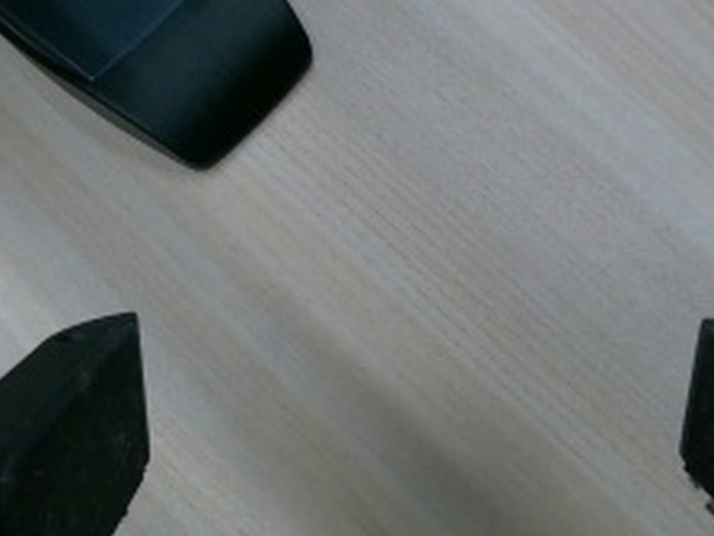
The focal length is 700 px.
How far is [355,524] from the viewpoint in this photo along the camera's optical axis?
0.137 m

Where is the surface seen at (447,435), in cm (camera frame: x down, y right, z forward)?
(3.4, 1.9, 14.0)

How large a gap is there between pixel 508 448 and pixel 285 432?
46 mm

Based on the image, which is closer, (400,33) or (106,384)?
(106,384)

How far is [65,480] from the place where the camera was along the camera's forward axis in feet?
0.228

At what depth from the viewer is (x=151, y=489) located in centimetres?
14.1

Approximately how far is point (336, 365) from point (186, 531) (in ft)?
0.150

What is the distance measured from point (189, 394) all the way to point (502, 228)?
0.246ft

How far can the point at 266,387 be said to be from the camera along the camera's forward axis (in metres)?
0.144

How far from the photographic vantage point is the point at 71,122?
16.1 centimetres

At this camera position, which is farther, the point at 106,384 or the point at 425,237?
the point at 425,237

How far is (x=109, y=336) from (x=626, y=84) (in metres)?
0.125

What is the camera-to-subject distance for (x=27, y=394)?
70 mm

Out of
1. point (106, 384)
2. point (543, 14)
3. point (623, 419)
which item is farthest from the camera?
point (543, 14)

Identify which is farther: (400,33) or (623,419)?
(400,33)

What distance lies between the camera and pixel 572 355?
0.466 ft

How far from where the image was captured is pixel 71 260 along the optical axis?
0.153m

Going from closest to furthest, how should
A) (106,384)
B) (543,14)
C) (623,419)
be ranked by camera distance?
(106,384)
(623,419)
(543,14)

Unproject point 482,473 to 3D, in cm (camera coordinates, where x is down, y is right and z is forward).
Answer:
(4.2, 2.5, 13.8)

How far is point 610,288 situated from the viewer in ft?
0.475

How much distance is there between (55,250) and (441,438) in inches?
3.70

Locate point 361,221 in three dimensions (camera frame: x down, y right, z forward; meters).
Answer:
(-0.010, 0.001, 0.151)

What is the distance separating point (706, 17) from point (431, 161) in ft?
0.227
